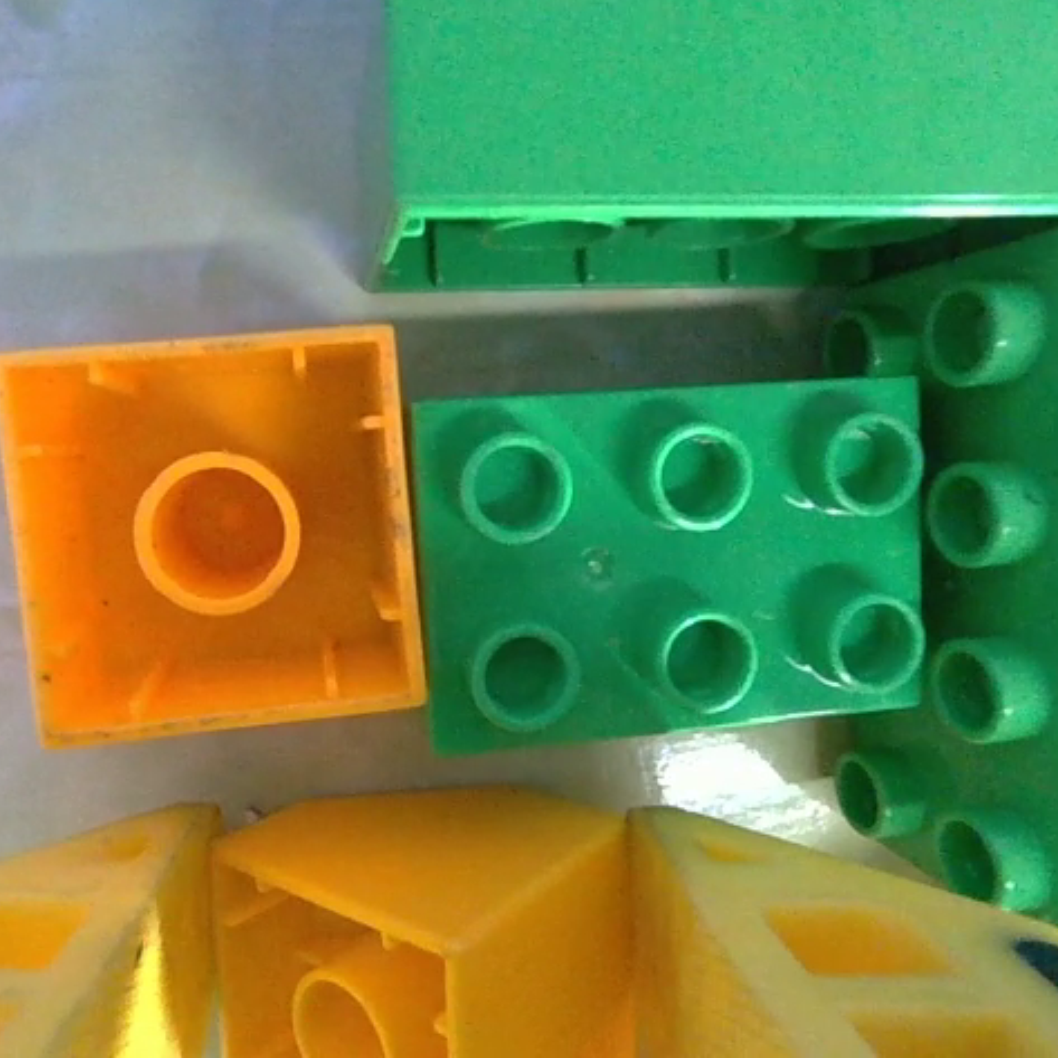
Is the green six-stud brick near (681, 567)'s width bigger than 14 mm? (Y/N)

Y

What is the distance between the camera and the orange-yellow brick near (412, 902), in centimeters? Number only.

7.2

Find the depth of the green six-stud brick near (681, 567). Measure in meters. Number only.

0.077

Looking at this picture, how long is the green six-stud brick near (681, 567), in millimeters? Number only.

46

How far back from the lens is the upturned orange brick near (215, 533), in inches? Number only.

3.4

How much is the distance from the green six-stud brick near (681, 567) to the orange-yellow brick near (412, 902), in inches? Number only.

1.4

